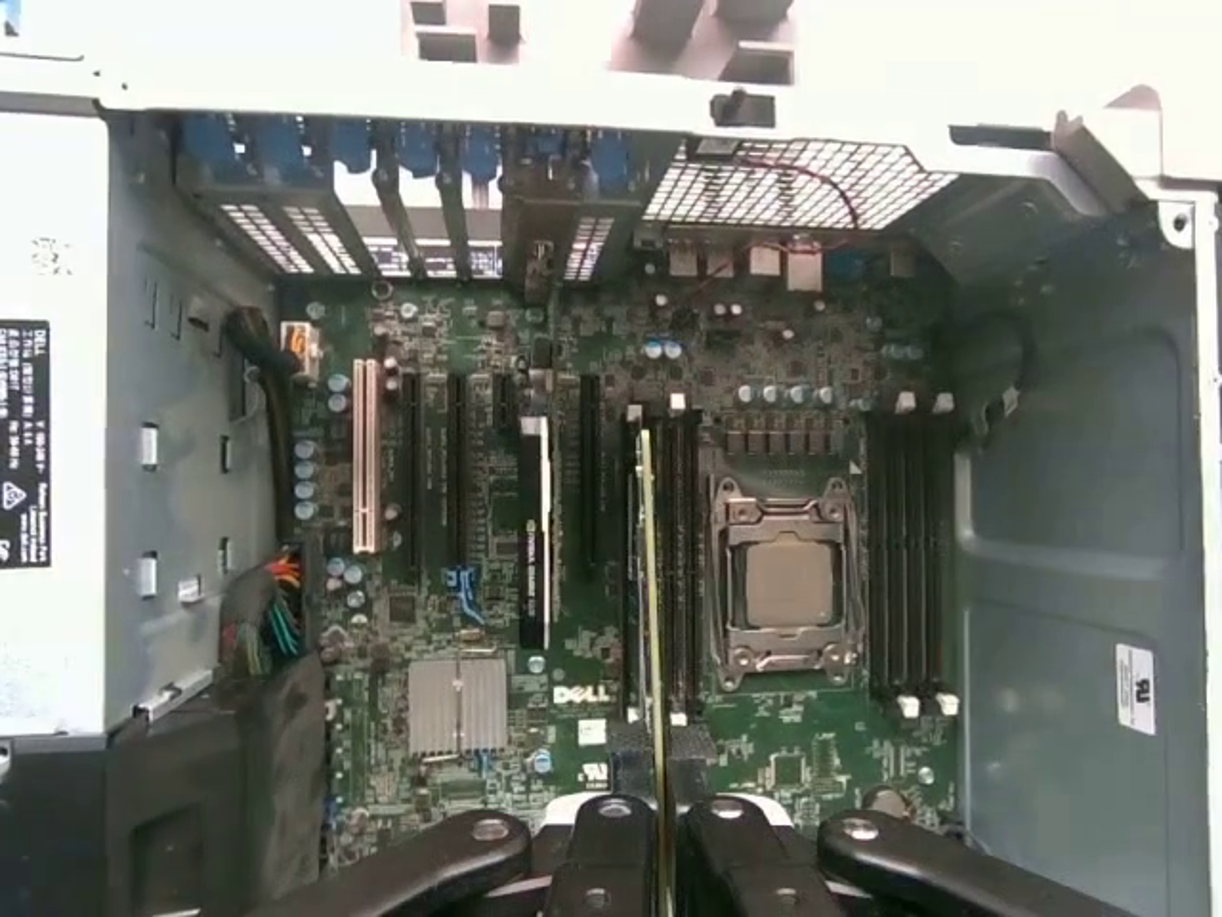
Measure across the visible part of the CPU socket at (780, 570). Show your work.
Physical size ≈ 8.3 cm
Edges: (778, 499), (783, 671)
Apparent size = √((783 - 778)² + (671 - 499)²) = 172 px
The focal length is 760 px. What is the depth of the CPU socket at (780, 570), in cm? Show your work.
Distance from the camera = focal length × physical size / apparent size = 760 × 8.3 / 172 = 36.7 cm
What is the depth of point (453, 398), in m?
0.34
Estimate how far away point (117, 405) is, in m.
0.20
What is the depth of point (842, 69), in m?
0.40
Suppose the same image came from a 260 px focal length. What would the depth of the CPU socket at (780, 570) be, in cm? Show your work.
Distance from the camera = focal length × physical size / apparent size = 260 × 8.3 / 172 = 12.5 cm
